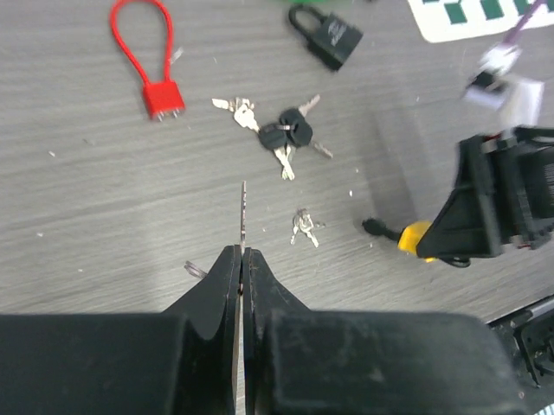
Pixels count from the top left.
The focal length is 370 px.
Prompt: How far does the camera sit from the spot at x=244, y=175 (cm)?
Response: About 38.6 cm.

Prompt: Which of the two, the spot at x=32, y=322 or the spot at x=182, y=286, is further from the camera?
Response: The spot at x=182, y=286 lies farther out.

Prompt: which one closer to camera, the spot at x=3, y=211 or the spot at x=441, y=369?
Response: Pretty sure it's the spot at x=441, y=369.

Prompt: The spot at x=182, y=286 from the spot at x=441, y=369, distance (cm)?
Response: 32.9 cm

